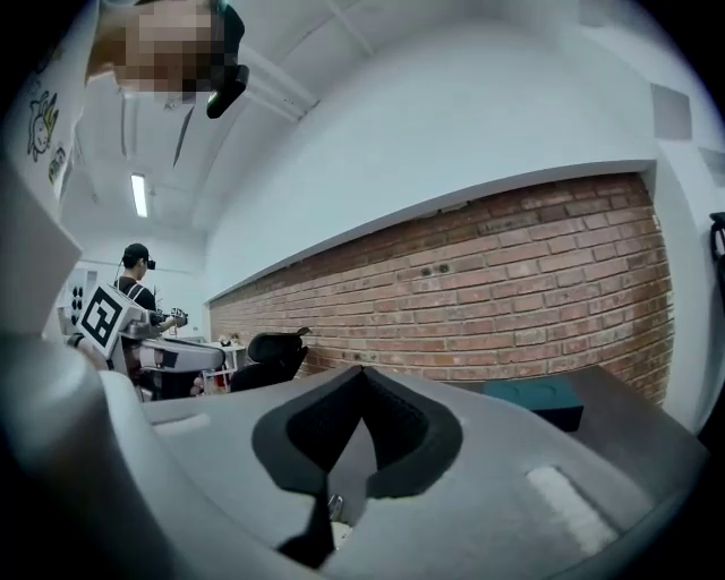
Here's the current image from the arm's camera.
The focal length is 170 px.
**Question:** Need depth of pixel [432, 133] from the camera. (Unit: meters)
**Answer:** 0.524

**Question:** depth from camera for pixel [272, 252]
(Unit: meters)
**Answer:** 1.097

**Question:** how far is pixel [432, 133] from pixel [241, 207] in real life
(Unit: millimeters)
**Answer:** 2012

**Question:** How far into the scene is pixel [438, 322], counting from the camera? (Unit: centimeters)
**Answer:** 61.8

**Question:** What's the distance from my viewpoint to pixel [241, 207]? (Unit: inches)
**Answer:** 64.2

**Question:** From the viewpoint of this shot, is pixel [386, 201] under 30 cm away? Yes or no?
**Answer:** no

